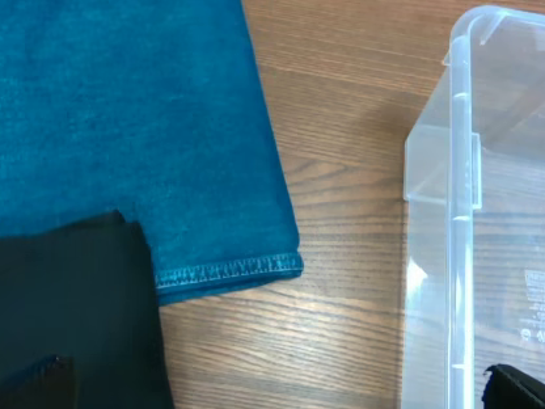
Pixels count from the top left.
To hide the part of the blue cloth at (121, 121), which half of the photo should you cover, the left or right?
left

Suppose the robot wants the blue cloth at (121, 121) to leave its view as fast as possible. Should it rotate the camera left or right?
right

